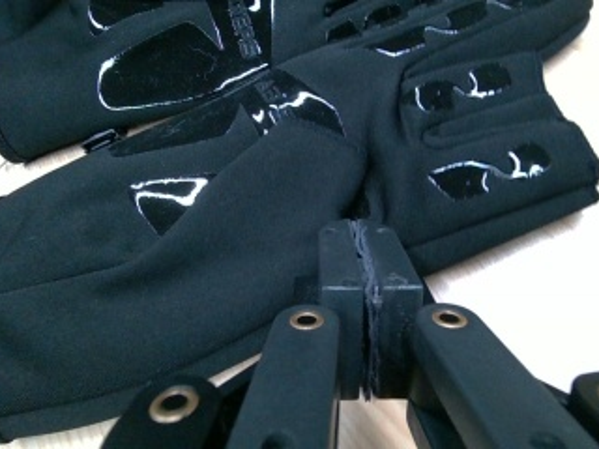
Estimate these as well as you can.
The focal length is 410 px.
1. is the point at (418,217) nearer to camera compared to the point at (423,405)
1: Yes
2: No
2: No
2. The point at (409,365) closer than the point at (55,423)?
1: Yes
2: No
1: Yes
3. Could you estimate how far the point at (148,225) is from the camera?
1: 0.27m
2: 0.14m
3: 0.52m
2: 0.14m
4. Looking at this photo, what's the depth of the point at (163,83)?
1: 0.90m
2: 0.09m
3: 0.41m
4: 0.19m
4: 0.19m
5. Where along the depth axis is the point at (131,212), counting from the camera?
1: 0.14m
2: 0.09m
1: 0.14m
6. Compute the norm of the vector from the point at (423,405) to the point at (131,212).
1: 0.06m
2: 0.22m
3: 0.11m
3: 0.11m
